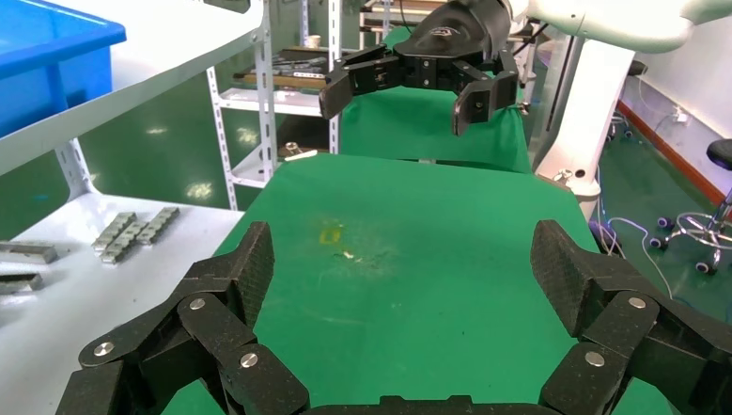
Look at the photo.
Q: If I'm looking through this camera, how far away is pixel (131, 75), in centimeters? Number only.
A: 42.0
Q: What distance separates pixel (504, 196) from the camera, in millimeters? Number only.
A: 746
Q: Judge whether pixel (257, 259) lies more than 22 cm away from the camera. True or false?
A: false
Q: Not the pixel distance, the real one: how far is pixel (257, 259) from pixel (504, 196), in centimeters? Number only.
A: 67.4
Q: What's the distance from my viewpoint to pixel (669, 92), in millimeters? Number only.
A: 2817
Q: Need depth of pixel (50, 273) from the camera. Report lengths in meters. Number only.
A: 0.671
